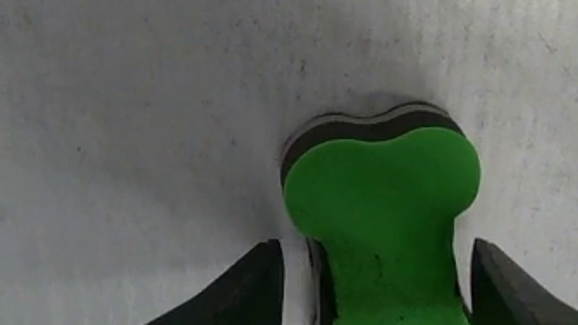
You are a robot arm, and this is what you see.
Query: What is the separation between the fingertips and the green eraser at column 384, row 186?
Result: 0.024 m
